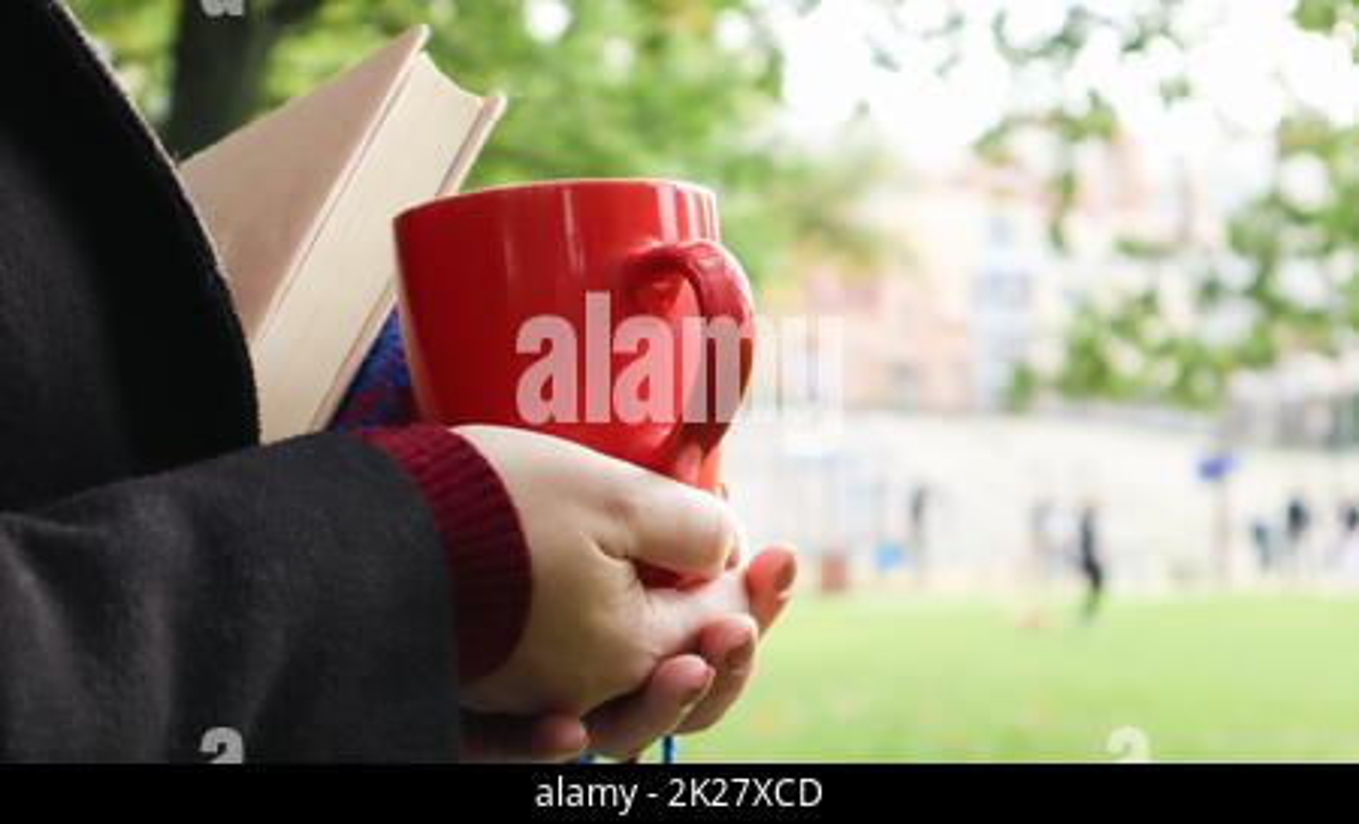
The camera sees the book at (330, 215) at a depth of 28.7 inches.
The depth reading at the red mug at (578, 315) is 27.4 inches.
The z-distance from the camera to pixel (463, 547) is 24.6 inches.
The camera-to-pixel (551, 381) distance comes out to 27.3 inches.
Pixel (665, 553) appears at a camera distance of 26.1 inches.
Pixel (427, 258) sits 28.2 inches from the camera.
